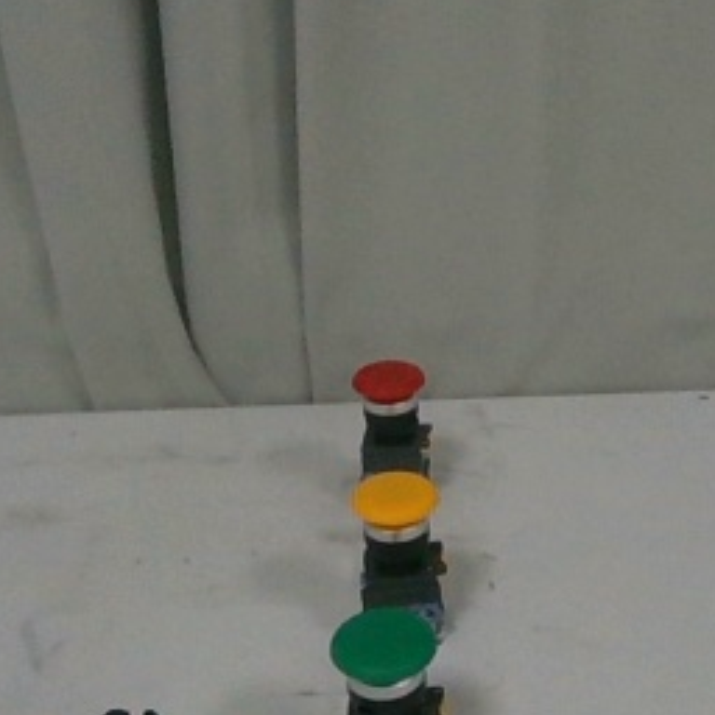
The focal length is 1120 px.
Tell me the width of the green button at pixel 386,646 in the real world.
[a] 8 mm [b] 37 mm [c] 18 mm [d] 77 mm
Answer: [b]
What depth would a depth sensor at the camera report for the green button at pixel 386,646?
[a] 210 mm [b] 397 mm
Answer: [b]
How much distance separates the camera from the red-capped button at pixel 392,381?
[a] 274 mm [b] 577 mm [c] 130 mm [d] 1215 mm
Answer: [b]
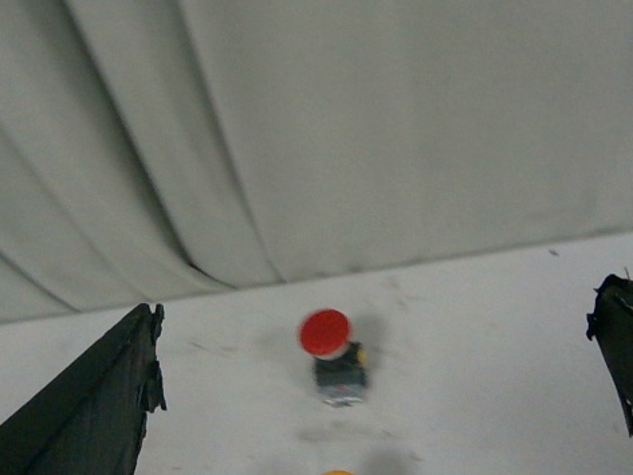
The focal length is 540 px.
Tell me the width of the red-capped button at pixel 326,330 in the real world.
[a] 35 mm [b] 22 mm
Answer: [a]
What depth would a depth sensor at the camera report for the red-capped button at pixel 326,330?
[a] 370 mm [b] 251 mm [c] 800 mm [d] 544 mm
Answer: [a]
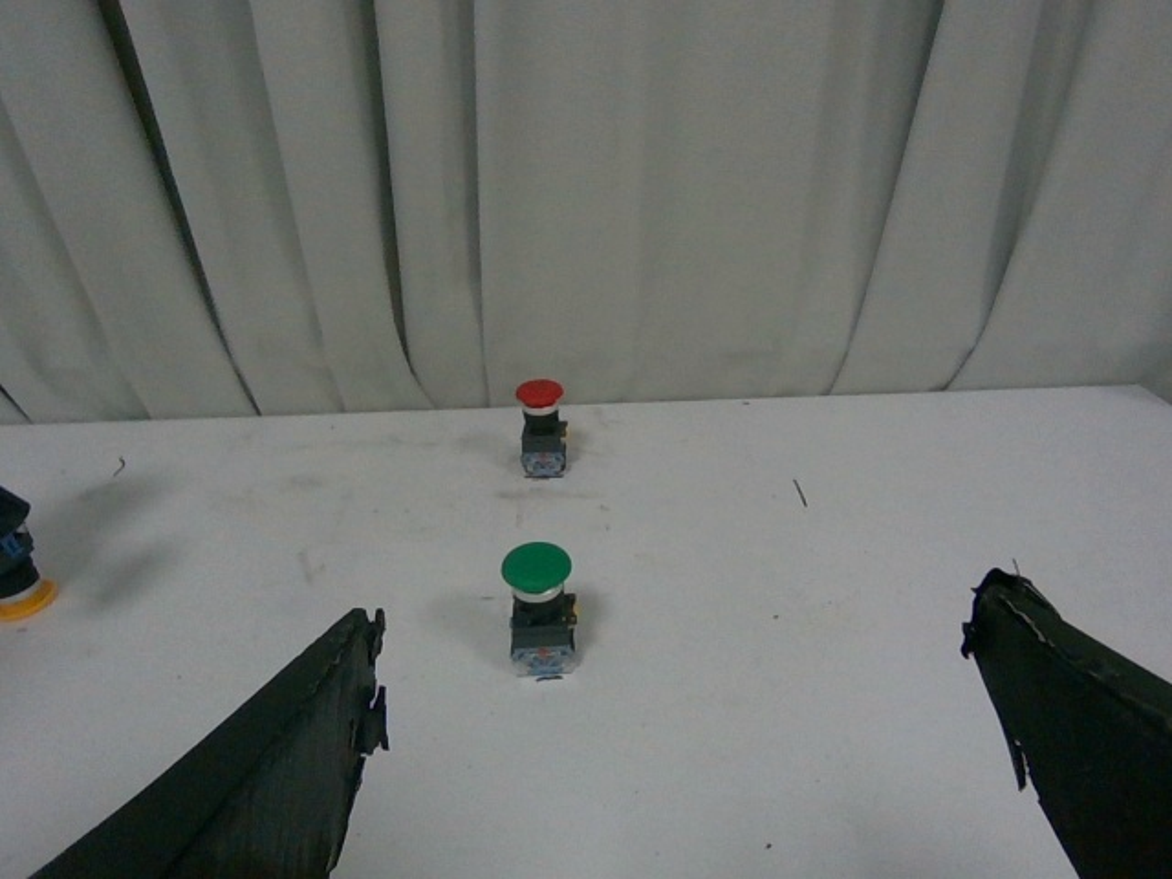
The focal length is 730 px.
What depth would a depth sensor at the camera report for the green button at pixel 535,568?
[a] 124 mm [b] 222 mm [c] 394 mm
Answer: [c]
